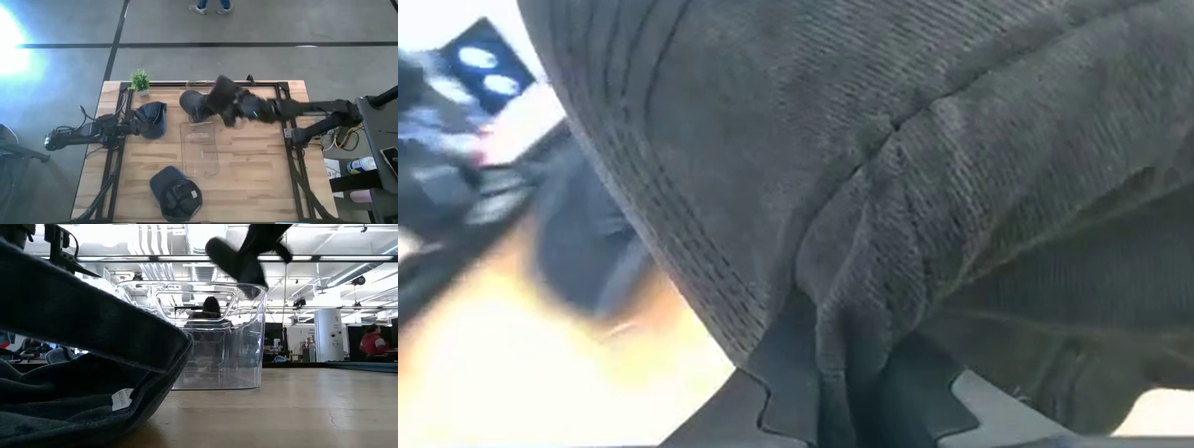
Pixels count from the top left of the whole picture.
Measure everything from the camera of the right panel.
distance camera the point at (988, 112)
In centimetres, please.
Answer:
9.0 centimetres
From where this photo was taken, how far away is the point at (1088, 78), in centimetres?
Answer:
9.3 centimetres
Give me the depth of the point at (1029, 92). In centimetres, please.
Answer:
9.1 centimetres
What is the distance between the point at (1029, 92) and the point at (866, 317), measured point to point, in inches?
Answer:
1.7 inches
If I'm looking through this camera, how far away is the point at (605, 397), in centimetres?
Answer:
44.2 centimetres
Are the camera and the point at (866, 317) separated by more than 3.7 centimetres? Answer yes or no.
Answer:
Yes
